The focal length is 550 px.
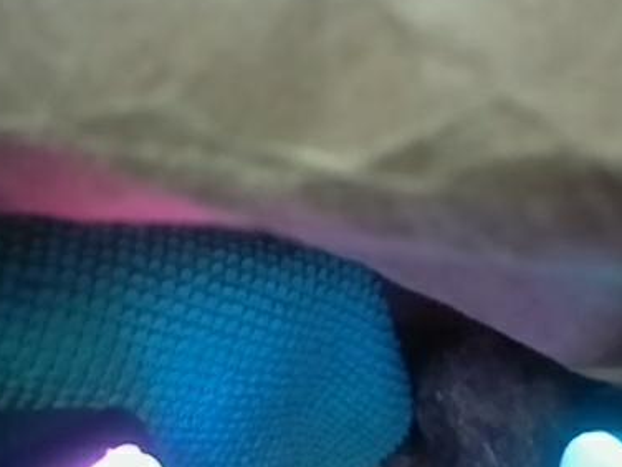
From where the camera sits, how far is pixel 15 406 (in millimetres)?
65

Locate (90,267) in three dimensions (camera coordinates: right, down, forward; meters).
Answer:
(-0.028, 0.004, 0.070)

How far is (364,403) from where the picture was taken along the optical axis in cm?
8.6

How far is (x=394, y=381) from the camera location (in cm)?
8.7

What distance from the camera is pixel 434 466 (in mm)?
86

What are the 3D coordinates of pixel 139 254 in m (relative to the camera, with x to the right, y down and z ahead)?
(-0.022, 0.003, 0.072)

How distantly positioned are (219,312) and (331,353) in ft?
0.062

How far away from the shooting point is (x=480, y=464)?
0.079 meters

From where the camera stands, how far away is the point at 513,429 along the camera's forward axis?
0.079 m

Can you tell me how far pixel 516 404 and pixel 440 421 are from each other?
12 millimetres

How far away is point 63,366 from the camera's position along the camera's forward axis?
0.068 meters

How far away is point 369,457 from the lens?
9.0 cm

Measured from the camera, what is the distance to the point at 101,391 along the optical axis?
0.071 m

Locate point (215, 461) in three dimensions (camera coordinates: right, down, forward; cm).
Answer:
(-1.4, 3.4, 8.0)
